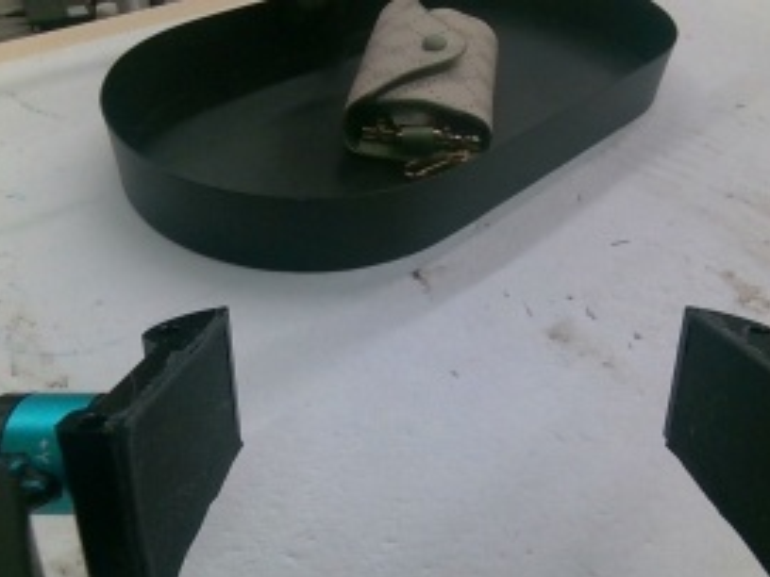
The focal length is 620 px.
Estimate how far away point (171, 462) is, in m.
0.079
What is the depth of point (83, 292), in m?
0.195
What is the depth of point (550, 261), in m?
0.222
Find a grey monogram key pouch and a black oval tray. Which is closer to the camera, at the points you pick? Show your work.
Grey monogram key pouch: at (423, 91), depth ~ 24.4 cm
Black oval tray: at (267, 213), depth ~ 19.1 cm
Compare the depths: 19.1 < 24.4
Answer: black oval tray
